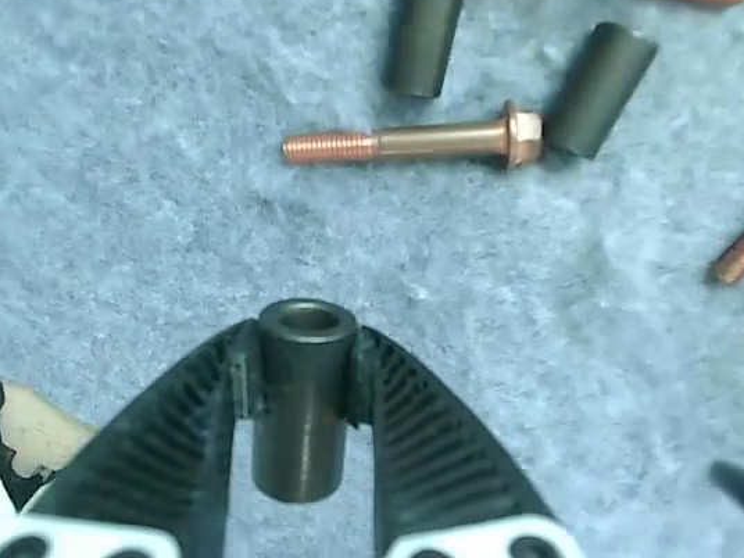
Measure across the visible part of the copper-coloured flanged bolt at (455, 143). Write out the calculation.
Actual size ≈ 6.7 cm
Opposite edges: (312, 163), (541, 132)
Size in pixels = √((541 - 312)² + (163 - 132)²) = 231 px
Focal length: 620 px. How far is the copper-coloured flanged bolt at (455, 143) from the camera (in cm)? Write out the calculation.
Depth = focal length × actual size / size in pixels = 620 × 6.7 / 231 = 18.0 cm
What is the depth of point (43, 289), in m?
0.213
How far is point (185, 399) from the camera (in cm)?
10.2
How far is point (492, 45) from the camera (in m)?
0.181
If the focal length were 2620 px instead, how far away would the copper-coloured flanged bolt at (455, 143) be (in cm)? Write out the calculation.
Depth = focal length × actual size / size in pixels = 2620 × 6.7 / 231 = 76.0 cm
